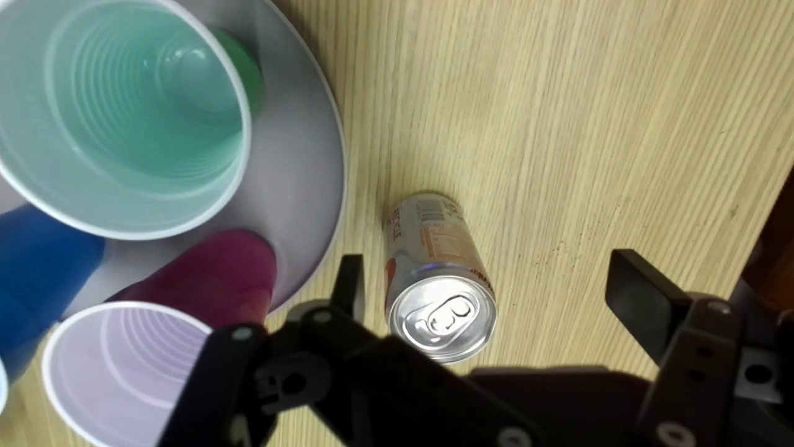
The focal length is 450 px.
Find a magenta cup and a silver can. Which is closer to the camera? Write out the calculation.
Magenta cup: at (122, 348), depth ≈ 24.4 cm
Silver can: at (439, 290), depth ≈ 21.5 cm
Comparison: 21.5 < 24.4
Closer to the camera: silver can
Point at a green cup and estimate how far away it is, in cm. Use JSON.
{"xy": [133, 90], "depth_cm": 23.0}
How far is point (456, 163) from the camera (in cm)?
29.7
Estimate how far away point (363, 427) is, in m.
0.101
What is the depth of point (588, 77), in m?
0.277
